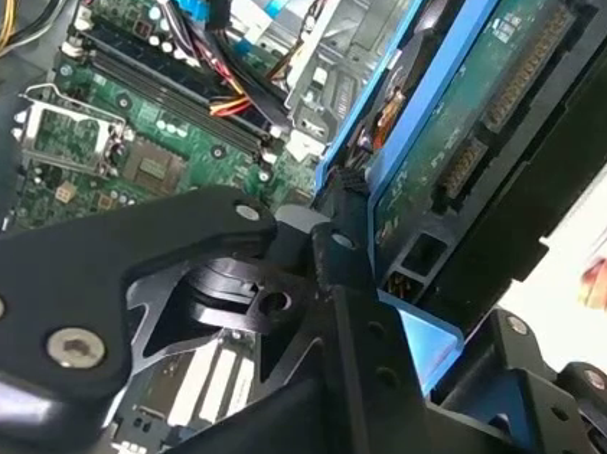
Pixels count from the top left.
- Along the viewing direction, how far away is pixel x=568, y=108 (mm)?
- Somewhere near 98 mm.
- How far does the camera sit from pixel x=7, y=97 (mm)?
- It's about 400 mm away.
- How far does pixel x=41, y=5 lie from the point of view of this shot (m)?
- I'd say 0.416 m.
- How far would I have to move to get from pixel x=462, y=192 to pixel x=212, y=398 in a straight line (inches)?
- About 16.6 in, straight-line.
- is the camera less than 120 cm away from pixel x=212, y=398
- Yes
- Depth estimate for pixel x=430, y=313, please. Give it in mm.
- It's 121 mm away.
